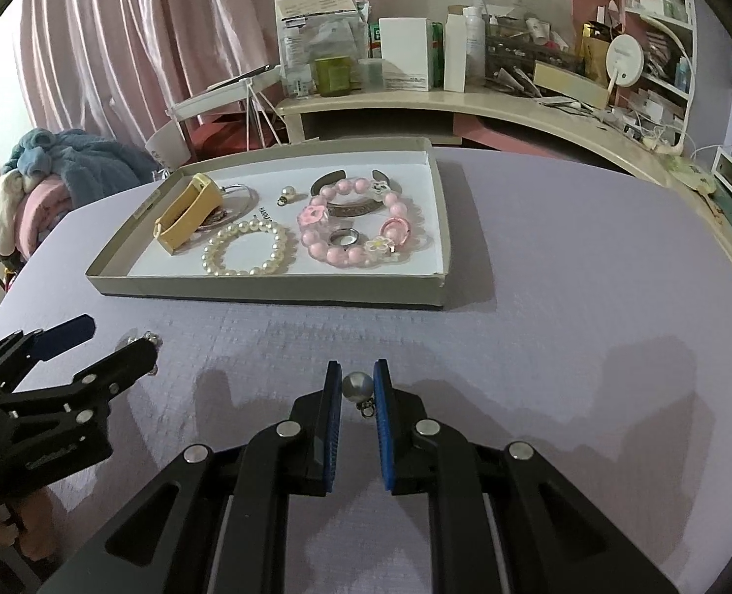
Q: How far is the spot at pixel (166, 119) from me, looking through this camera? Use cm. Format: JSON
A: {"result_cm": 79.2}
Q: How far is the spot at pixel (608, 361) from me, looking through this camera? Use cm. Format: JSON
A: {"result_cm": 12.9}
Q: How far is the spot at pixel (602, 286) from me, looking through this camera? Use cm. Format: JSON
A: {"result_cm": 16.3}
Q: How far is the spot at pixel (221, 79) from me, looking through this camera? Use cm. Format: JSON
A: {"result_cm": 74.9}
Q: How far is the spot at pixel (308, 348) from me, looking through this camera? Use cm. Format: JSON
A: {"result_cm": 15.6}
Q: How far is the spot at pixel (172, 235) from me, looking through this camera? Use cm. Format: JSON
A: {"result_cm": 21.5}
